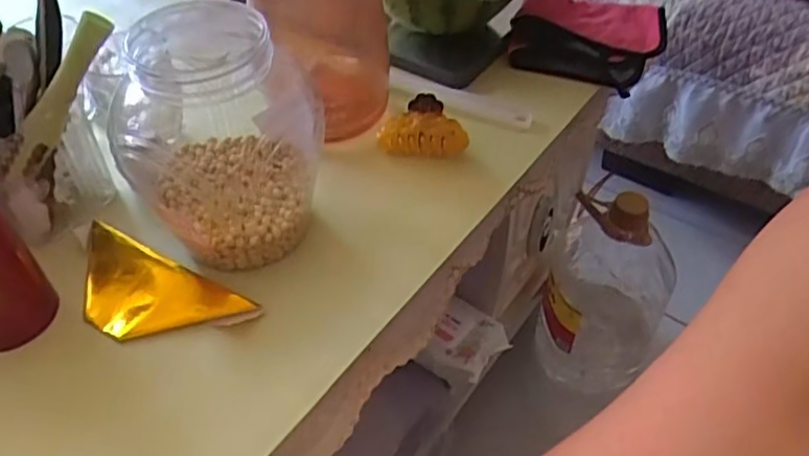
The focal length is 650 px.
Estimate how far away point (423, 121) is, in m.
0.604
